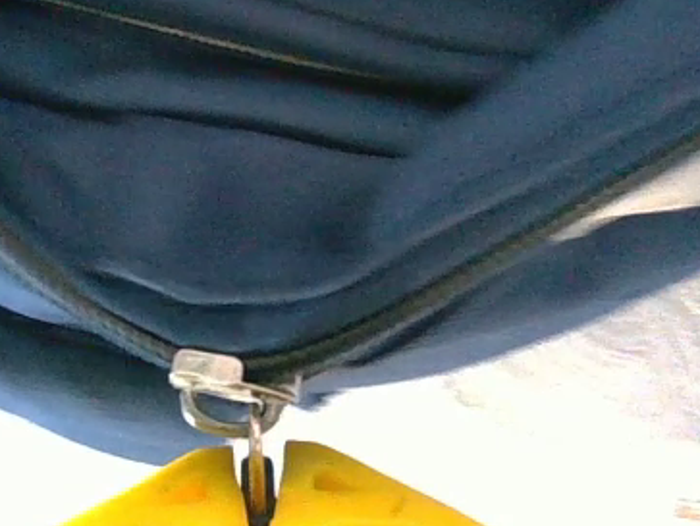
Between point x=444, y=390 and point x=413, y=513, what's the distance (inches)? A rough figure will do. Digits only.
4

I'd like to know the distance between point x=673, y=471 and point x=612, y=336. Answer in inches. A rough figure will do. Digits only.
1

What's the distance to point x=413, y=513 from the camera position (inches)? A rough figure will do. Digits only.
3

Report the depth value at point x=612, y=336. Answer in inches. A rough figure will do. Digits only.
7

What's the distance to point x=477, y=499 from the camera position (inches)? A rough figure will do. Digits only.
7

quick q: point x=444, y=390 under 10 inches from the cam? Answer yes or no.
yes

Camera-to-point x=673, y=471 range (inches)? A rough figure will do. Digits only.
7

